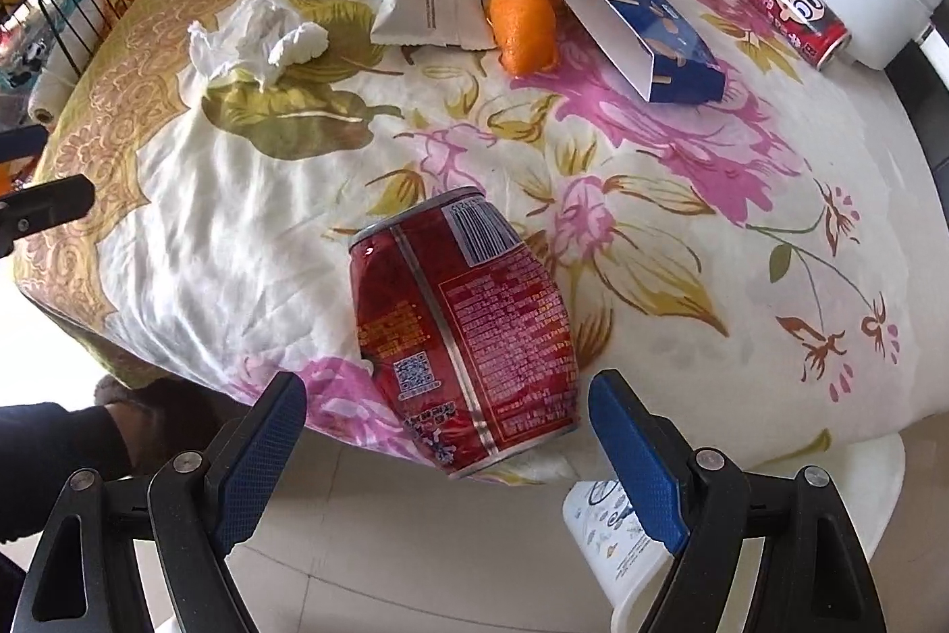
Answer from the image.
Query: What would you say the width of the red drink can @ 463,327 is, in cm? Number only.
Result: 6.3
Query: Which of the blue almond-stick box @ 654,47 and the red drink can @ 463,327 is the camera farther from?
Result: blue almond-stick box
